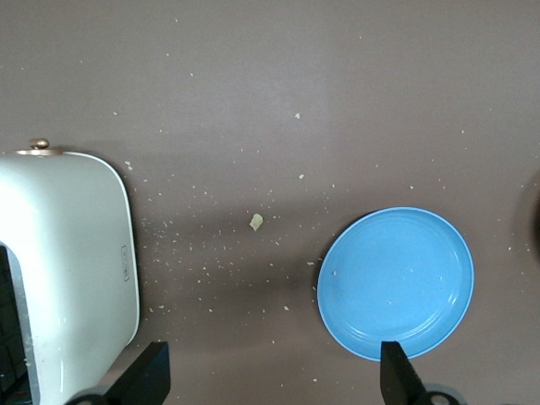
> Compared with the jaws, is the blue plate at <397, 282> on the left or the right?
Right.
> What lateral offset do the fingertips have to make up to be aligned with the toaster at <64, 265> (centimetres)? Roughly is fine.
Left by 17 centimeters.
> Moving forward 5 centimeters along where it's aimed, does the hand stay short of the toaster at <64, 265>? True or false?
True.
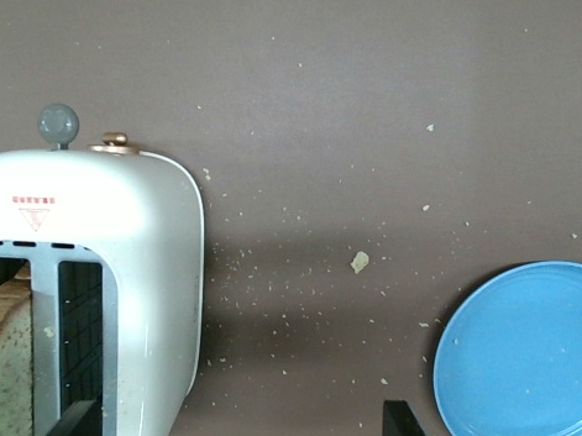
> Compared with the jaws, is the white rounded toaster at <127, 250> on the left or the right?
Left.
> Moving forward 19 centimeters along where it's aimed, does the hand stay short of the white rounded toaster at <127, 250>? True or false?
False.
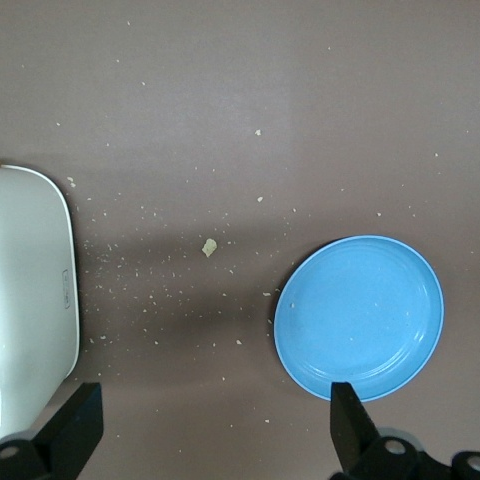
> Compared with the jaws, is the toaster at <0, 290> on the left or the right?
Left.
> Moving forward 20 centimeters along where it's aimed, does the hand stay short of the toaster at <0, 290>? True or false?
False.
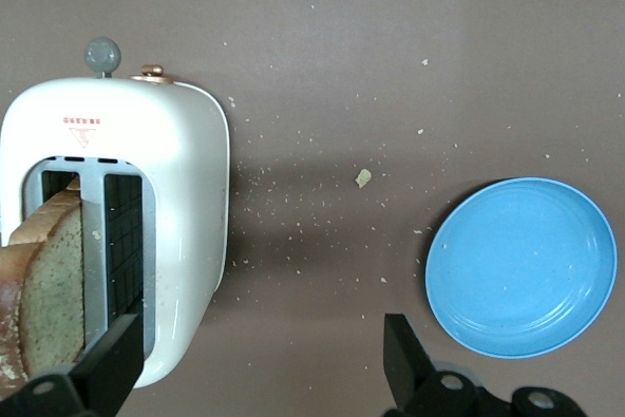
> Compared with the jaws, is the grey knob at <102, 54> on the left or the right?
Left.
> Moving forward 22 centimeters along where it's aimed, does the hand stay short of the small red warning triangle at <82, 132>? True or false?
False.
